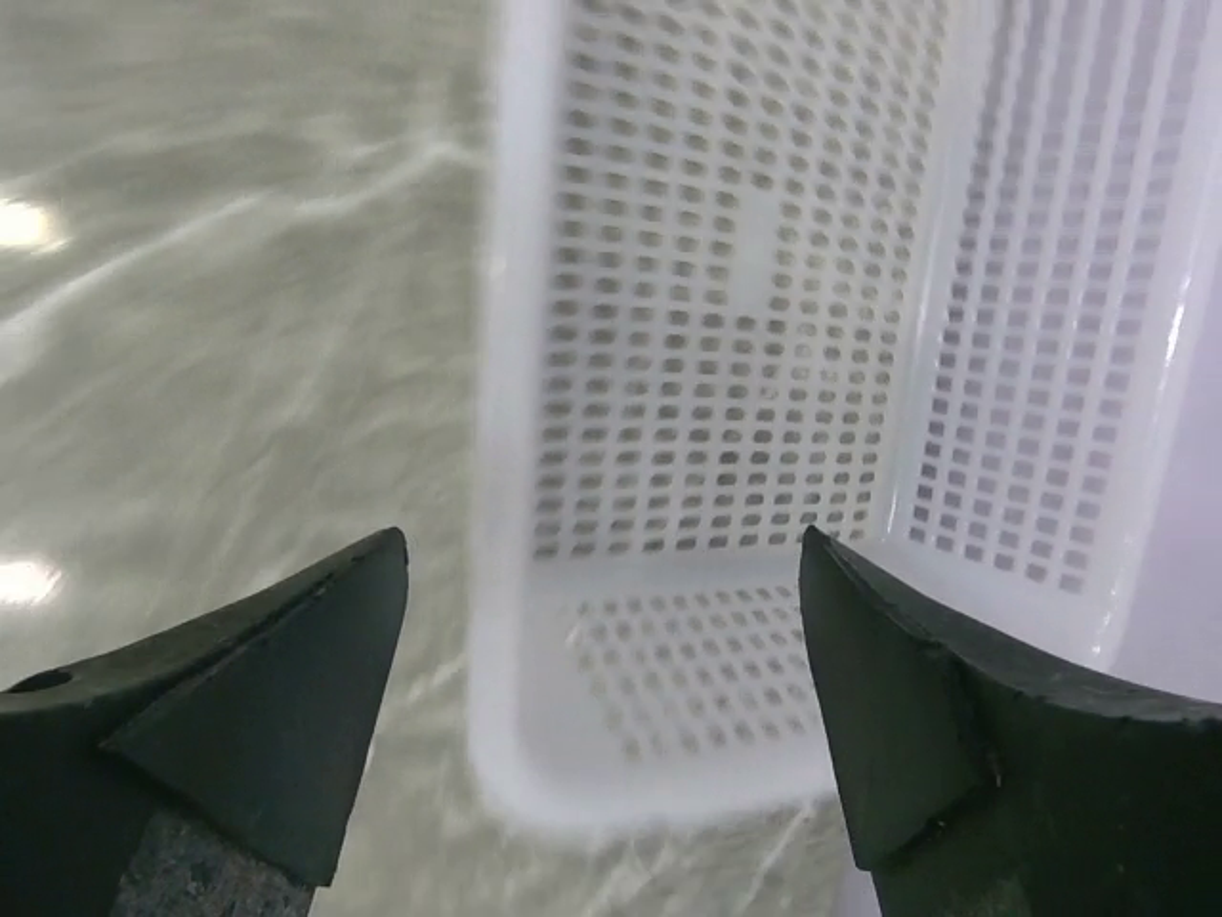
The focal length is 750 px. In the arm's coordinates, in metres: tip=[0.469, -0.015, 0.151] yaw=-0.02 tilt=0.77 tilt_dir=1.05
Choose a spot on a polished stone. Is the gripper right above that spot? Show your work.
Polished stone: at (239, 182)
Where the gripper would land: (456, 431)
Offset right in the picture ≈ -0.063 m
Offset up in the picture ≈ 0.083 m
Picture right, in the arm's axes = (cos(yaw), sin(yaw)) = (cos(-0.02), sin(-0.02)) = (1.000, -0.020)
Picture up, in the arm's axes = (-sin(yaw), cos(yaw)) = (0.020, 1.000)
Move = offset right * picture right + offset up * picture up = -0.063 * (1.000, -0.020) + 0.083 * (0.020, 1.000) = (-0.061, 0.084) m
Target = tip + move = (0.469, -0.015) + (-0.061, 0.084) = (0.408, 0.069) m
Distance to move = sqrt((-0.061)^2 + 0.084^2) = 0.104 m
Lined up (within 0.02 m)? 0.104 >= 0.02, so no
